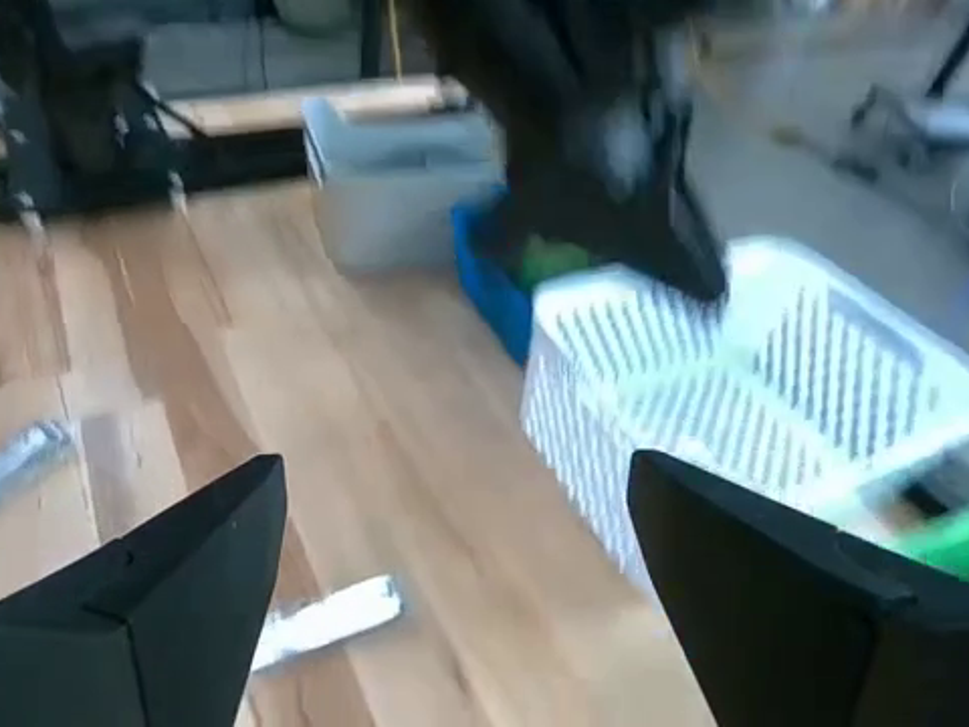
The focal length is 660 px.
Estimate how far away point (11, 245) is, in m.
0.47
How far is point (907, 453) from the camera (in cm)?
28.3
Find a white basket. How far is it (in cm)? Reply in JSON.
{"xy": [794, 386], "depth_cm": 40.3}
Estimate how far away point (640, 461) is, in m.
0.10
